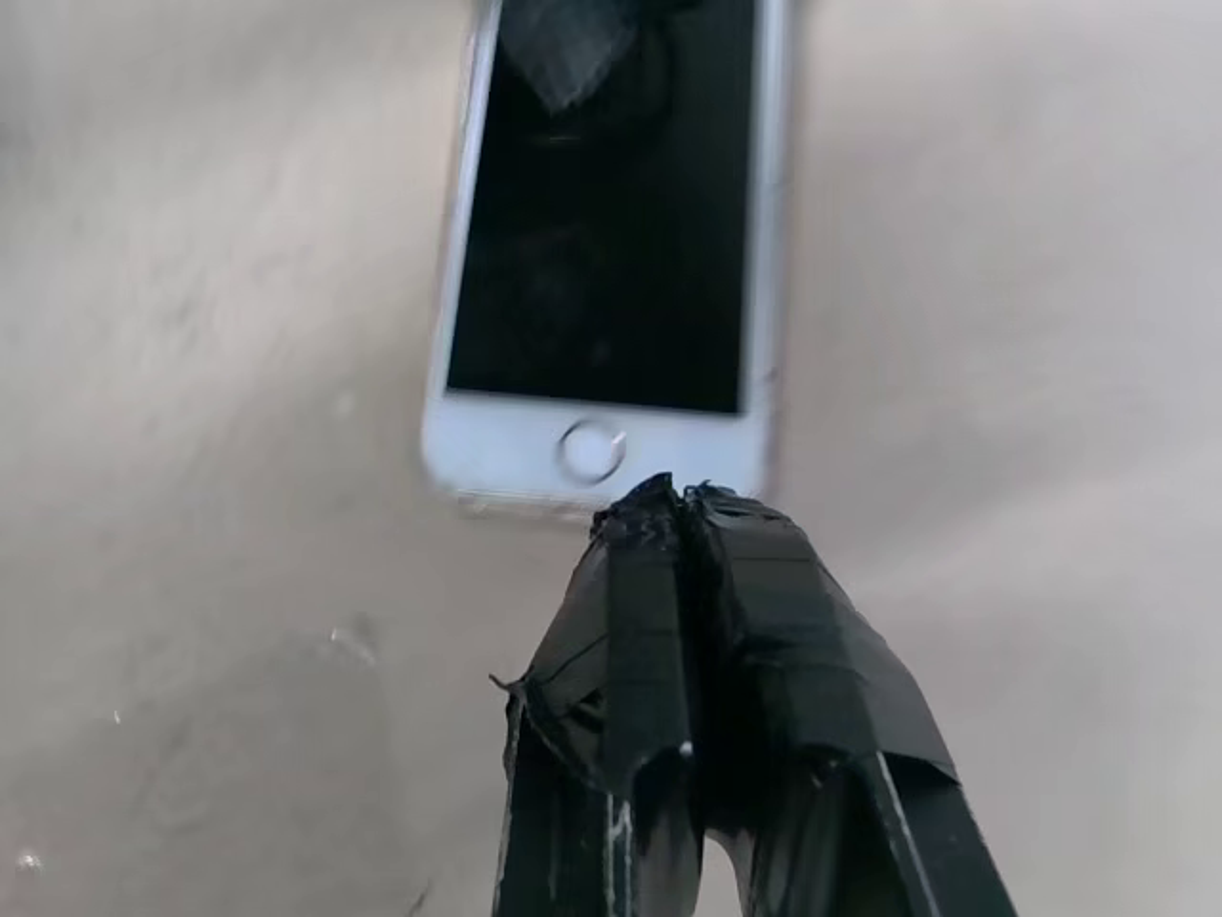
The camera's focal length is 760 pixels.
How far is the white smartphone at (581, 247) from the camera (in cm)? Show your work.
Actual size ~ 6.1 cm
Edge pixels: (450, 242), (782, 257)
Apparent size = sqrt((782 - 450)**2 + (257 - 242)**2) = 332 px
Depth = focal length * actual size / apparent size = 760 * 6.1 / 332 = 14.0 cm
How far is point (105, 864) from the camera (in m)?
0.126
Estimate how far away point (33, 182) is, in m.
0.145
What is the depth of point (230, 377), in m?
0.139
